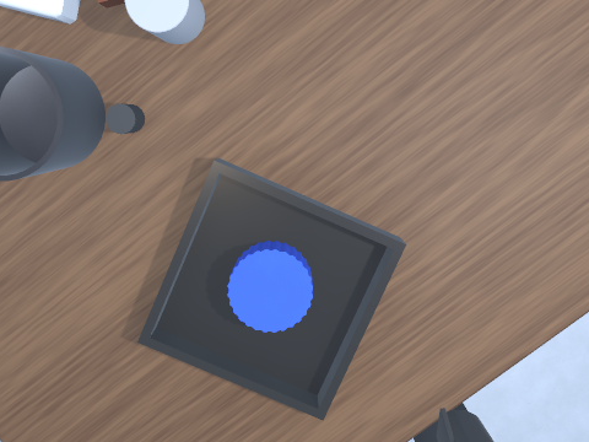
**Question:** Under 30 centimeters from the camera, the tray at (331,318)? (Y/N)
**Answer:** N.

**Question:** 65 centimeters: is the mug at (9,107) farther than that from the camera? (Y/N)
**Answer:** N.

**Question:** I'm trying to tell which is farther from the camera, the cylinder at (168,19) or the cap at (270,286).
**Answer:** cap

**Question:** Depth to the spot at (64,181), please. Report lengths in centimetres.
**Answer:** 43.5

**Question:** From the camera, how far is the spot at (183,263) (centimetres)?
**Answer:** 44.0

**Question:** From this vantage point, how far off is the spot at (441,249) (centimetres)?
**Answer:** 44.2

